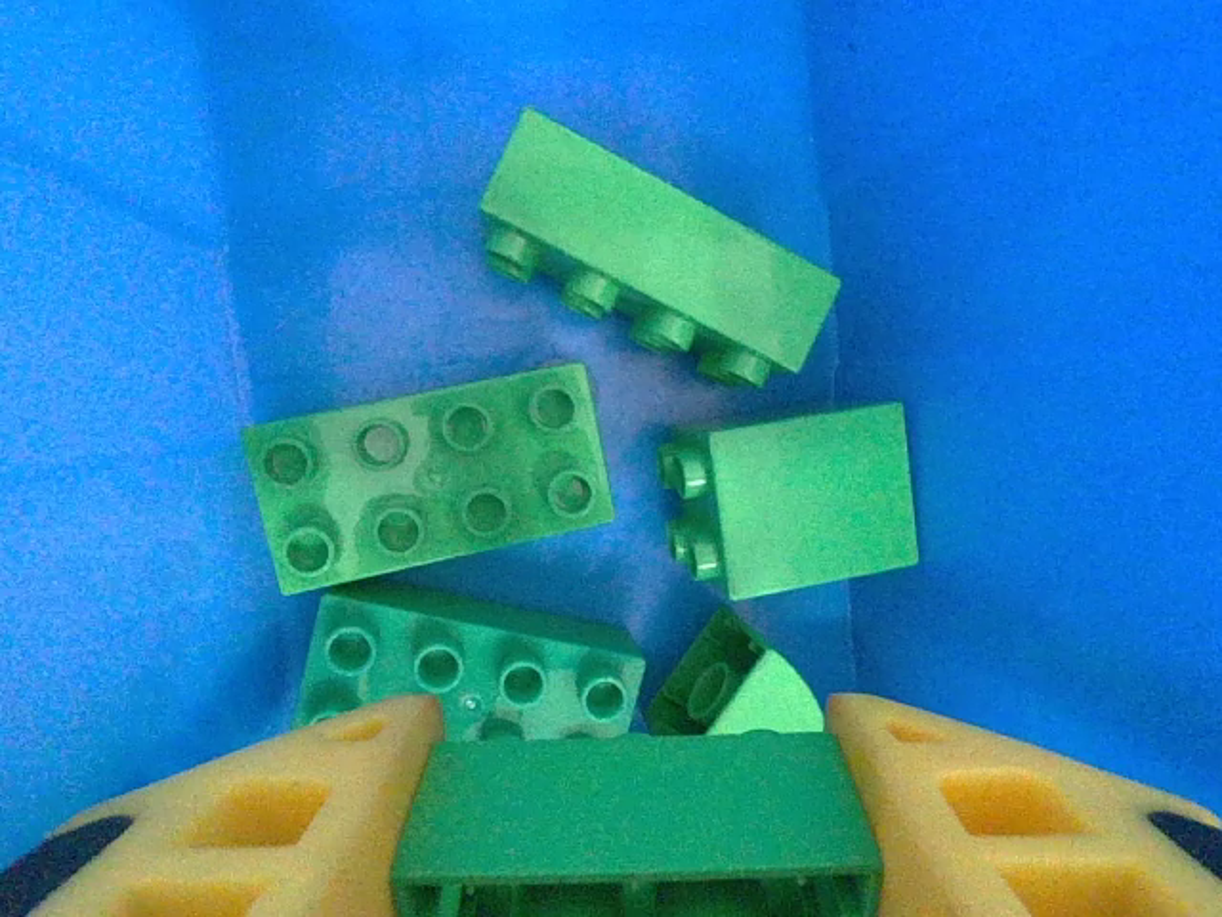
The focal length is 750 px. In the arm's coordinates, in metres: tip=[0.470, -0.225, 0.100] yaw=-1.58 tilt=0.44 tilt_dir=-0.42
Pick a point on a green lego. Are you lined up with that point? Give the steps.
Green lego: pixel (632, 831)
Going straight down, the gripper lands at: (630, 741)
Offset right in the picture ≈ -0.003 m
Offset up in the picture ≈ 0.000 m
Picture right, in the arm's axes = (cos(yaw), sin(yaw)) = (cos(-1.58), sin(-1.58)) = (-0.009, -1.000)
Picture up, in the arm's axes = (-sin(yaw), cos(yaw)) = (1.000, -0.009)
Move = offset right · picture right + offset up · picture up = -0.003 · (-0.009, -1.000) + 0.000 · (1.000, -0.009) = (0.000, 0.003) m
Goal = tip + move = (0.470, -0.225) + (0.000, 0.003) = (0.470, -0.222) m
Distance to move = √(0.000² + 0.003²) = 0.003 m
Lined up (within 0.02 m)? 0.003 < 0.02, so yes
